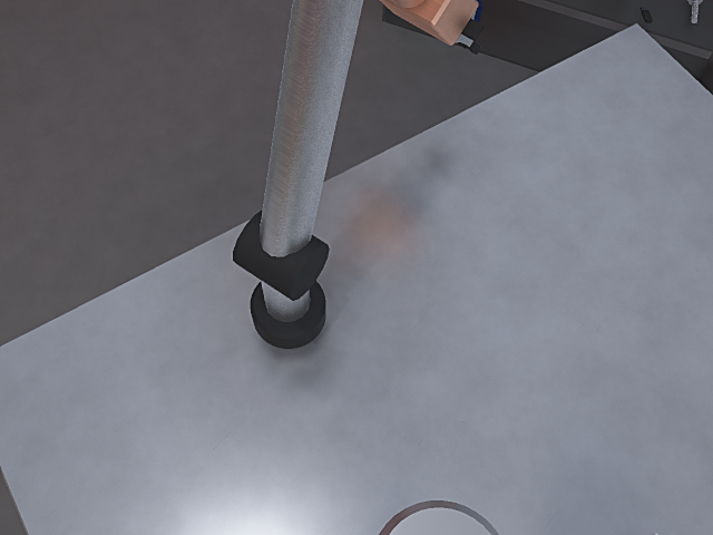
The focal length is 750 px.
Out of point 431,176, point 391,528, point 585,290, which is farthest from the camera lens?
point 431,176

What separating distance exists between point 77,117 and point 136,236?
1.165ft

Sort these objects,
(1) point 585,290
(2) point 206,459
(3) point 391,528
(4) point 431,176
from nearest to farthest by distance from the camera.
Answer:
(3) point 391,528
(2) point 206,459
(1) point 585,290
(4) point 431,176

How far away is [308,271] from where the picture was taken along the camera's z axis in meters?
0.64

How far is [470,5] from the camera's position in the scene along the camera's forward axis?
692mm

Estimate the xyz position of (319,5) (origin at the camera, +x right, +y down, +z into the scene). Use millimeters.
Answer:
(-23, -160, 456)

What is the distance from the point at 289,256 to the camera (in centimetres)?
62.2

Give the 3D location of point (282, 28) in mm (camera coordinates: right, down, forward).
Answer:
(-183, -589, 1846)

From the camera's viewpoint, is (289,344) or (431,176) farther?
(431,176)

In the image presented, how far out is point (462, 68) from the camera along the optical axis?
1803 mm

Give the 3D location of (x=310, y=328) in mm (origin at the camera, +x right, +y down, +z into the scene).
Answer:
(-45, 59, 733)

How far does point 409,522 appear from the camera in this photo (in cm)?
34.4

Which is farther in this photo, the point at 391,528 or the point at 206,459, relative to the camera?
the point at 206,459

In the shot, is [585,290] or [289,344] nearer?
[289,344]

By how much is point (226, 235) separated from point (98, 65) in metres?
1.16

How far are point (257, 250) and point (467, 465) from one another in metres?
0.29

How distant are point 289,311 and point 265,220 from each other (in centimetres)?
13.2

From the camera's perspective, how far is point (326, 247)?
650mm

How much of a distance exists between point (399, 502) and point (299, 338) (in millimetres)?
181

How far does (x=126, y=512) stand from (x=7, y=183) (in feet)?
3.81

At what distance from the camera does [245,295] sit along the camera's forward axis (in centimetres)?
78.3

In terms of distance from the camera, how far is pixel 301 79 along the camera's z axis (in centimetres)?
49.7

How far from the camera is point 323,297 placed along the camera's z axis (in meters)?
0.75
